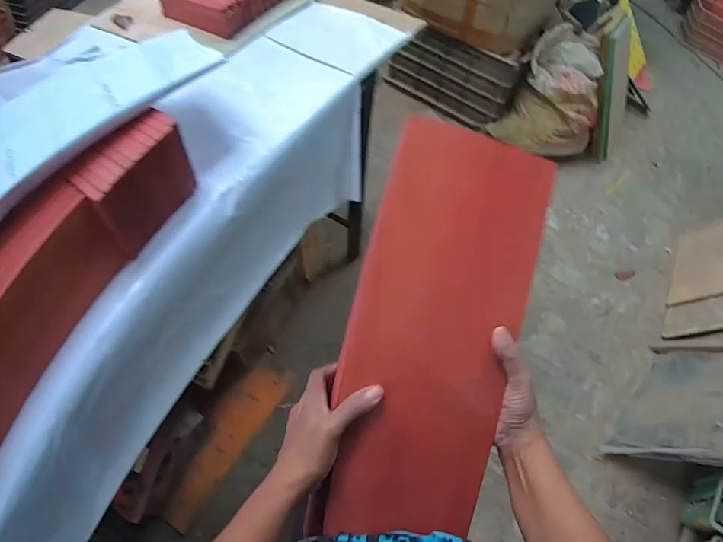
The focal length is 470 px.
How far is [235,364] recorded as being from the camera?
1.21m

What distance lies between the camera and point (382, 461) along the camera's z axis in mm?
397

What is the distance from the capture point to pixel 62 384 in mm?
580

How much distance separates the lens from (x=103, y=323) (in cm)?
63.6

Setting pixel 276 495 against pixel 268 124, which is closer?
pixel 276 495

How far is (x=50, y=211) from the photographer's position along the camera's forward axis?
55.1 cm

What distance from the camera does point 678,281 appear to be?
1461 millimetres

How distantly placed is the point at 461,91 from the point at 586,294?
929mm

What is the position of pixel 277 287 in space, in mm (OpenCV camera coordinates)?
(-237, 43, 1300)

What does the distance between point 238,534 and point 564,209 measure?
1663mm

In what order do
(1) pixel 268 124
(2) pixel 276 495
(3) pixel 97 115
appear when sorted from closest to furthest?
(2) pixel 276 495, (3) pixel 97 115, (1) pixel 268 124

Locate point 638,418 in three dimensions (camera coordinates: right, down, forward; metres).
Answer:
(0.828, 0.448, 1.189)

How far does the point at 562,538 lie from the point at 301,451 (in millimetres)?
238

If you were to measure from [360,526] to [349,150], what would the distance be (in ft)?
2.50

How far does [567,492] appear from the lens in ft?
1.17

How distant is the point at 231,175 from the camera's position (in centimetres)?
76.4

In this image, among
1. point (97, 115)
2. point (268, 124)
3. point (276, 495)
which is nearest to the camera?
point (276, 495)

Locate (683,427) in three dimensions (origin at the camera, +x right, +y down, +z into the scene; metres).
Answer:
(0.868, 0.427, 1.009)

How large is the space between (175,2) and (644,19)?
2851 mm

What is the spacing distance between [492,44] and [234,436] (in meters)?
1.52

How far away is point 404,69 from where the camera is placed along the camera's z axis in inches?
71.62

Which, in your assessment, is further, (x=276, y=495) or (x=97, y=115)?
(x=97, y=115)
